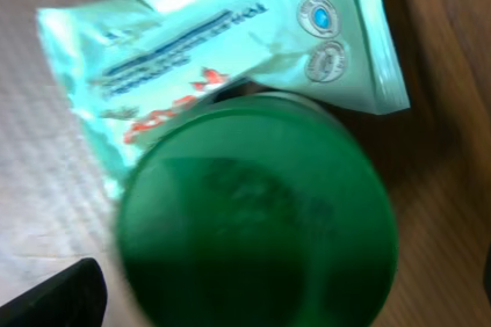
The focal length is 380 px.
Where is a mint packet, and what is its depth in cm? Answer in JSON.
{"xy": [268, 16], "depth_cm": 12.6}
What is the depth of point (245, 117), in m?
0.080
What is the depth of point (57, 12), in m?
0.147
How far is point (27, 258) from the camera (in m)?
0.187
